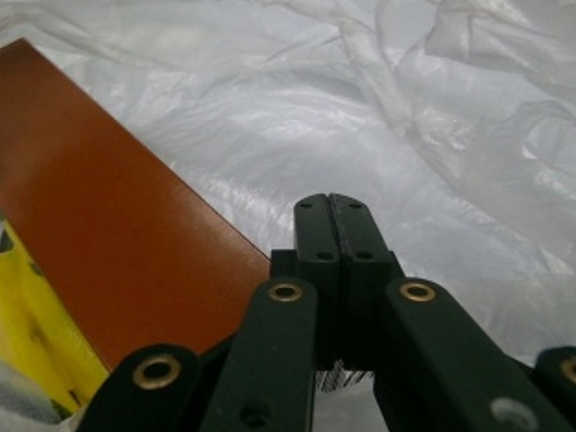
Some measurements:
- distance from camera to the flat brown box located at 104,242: 10.7cm.
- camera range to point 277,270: 8.9cm.
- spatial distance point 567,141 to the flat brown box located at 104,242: 20.7cm.
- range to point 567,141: 19.1cm.
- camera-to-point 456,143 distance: 19.4cm.
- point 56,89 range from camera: 16.2cm.
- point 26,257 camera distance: 11.7cm.
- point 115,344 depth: 9.0cm.
